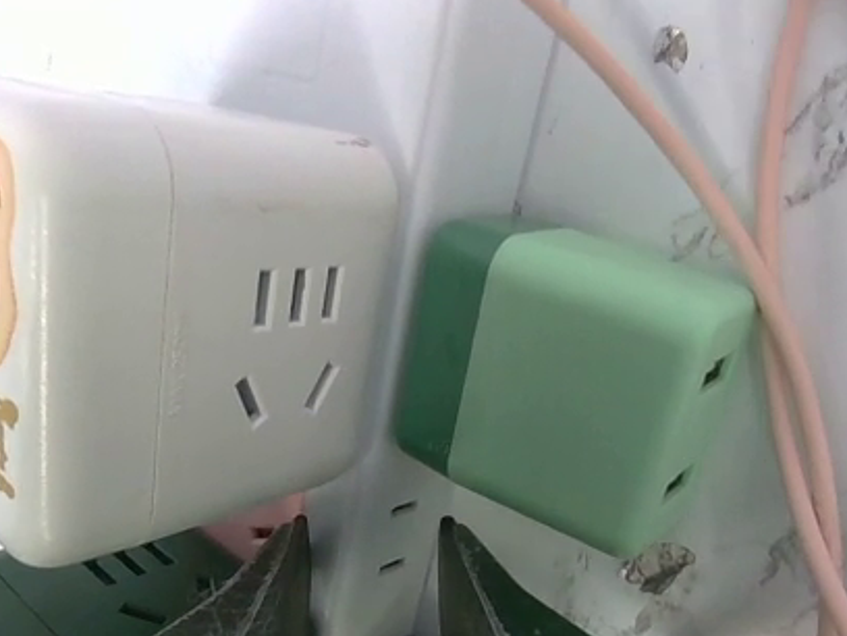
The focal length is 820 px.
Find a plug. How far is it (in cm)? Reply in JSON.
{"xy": [576, 358], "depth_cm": 11.3}
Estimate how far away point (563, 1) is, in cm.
13.0
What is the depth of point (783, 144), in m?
0.115
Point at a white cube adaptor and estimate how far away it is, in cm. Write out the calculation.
Position in the image: (119, 292)
Edges: (74, 559), (137, 98)
Apparent span = sqrt((137 - 74)^2 + (559 - 98)^2) = 465 px
Actual span ≈ 5.7 cm
Depth = focal length * actual span / apparent span = 820 * 5.7 / 465 = 10.1 cm
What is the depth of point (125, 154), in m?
0.090
